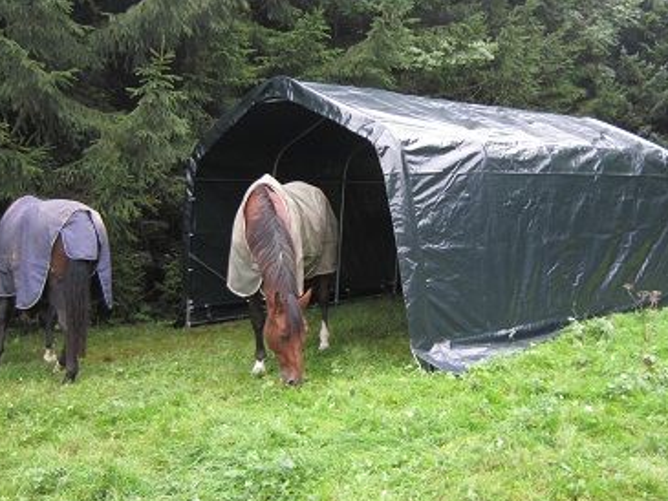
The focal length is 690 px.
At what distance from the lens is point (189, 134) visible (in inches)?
332

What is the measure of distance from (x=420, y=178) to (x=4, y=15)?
16.0 feet

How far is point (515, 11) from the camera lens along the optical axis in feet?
51.0

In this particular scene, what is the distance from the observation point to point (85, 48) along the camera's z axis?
8.17m

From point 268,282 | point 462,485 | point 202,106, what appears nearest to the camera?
point 462,485

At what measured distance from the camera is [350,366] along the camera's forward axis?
20.6 feet

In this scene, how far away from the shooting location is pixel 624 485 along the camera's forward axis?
3.47 meters

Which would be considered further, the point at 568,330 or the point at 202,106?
the point at 202,106

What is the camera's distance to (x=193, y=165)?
8481mm

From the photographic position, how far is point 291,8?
10648 mm

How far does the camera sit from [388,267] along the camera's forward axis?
1099cm

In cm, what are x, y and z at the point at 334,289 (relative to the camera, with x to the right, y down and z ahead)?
(2, 57, 1020)

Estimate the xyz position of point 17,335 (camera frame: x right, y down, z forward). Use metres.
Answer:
(-3.70, 0.98, 8.64)

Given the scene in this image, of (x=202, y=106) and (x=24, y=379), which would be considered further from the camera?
(x=202, y=106)

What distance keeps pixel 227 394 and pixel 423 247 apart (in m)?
2.00

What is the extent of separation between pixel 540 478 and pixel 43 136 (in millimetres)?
7134

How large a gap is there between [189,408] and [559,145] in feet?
15.8

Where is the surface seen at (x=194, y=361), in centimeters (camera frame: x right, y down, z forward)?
(-133, 106, 695)

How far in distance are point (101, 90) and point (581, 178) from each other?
6211mm

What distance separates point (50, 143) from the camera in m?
8.55

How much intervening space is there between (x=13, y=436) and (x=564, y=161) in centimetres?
575

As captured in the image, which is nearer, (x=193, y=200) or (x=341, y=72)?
(x=193, y=200)

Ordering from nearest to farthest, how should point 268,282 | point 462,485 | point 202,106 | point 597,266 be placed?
1. point 462,485
2. point 268,282
3. point 597,266
4. point 202,106
